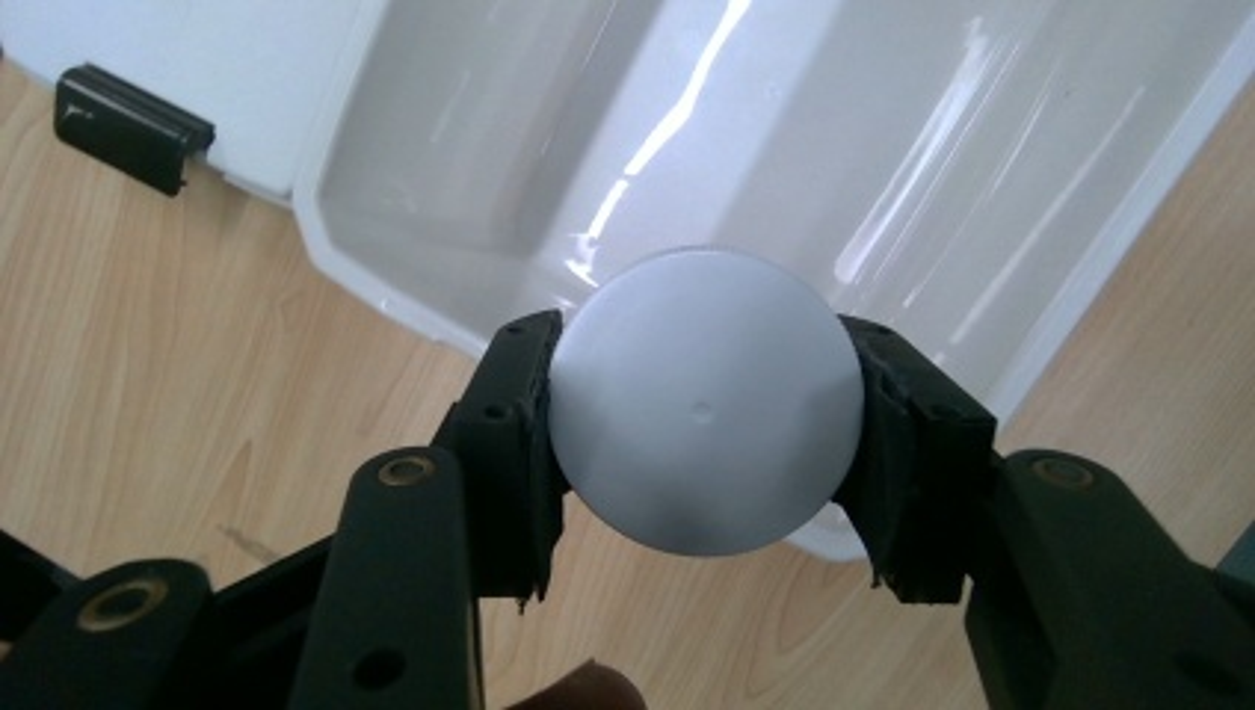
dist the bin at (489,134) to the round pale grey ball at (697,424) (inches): 8
